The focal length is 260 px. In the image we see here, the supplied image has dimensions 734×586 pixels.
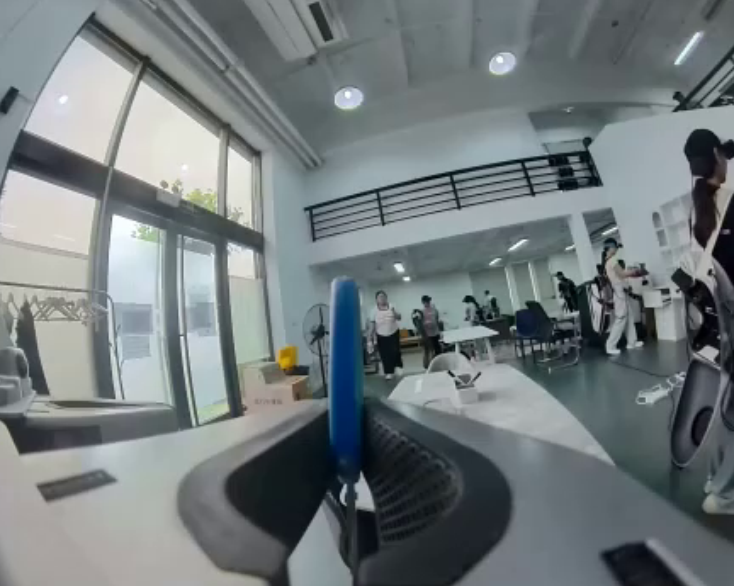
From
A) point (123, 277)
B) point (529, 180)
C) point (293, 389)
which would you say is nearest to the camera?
point (123, 277)

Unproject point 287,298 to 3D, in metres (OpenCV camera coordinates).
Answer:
(-1.290, 0.091, 4.059)

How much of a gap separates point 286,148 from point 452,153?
3.265m

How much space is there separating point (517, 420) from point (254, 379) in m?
2.892

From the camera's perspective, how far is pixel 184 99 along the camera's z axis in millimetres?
2438

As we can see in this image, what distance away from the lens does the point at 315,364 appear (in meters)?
3.984

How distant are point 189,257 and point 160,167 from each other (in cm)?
113.1

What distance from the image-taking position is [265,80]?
3612 mm

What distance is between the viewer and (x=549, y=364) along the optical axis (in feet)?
10.568

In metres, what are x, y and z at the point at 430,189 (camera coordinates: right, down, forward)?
(1.216, -1.938, 4.523)

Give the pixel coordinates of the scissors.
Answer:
[345,376]

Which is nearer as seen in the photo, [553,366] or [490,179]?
[553,366]

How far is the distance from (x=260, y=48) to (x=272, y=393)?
5.253 metres

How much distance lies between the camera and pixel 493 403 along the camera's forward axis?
89.2 cm

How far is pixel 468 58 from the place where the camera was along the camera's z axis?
3.809 meters

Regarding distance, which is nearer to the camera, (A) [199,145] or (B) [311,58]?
(A) [199,145]

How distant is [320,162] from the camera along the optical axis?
5.071 meters

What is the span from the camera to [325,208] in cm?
508.0
